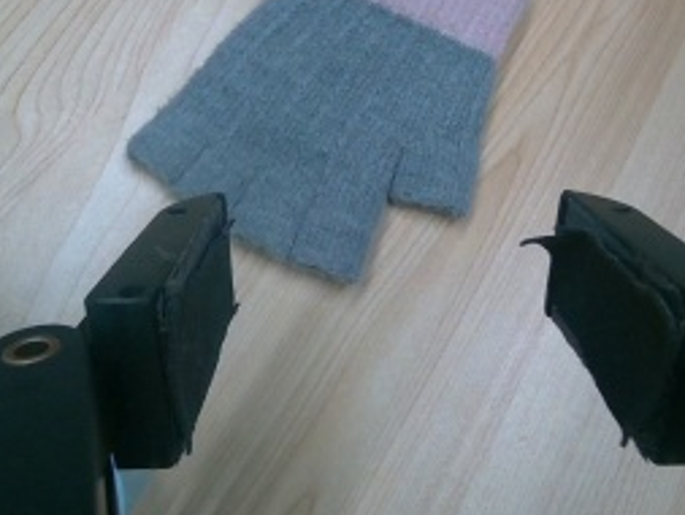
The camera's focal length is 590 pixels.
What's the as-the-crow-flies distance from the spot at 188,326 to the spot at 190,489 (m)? about 0.116 m
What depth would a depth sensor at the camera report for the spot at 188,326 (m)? about 0.083 m
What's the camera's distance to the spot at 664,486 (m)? about 0.192 m
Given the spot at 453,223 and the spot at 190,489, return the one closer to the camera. the spot at 190,489
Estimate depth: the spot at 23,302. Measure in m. about 0.191 m
